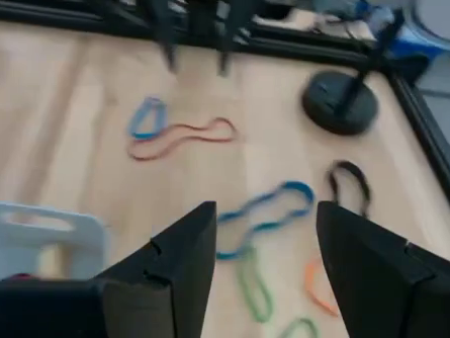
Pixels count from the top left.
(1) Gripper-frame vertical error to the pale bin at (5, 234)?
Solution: Down by 11.3 cm
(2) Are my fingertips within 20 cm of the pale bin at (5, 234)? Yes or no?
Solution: No
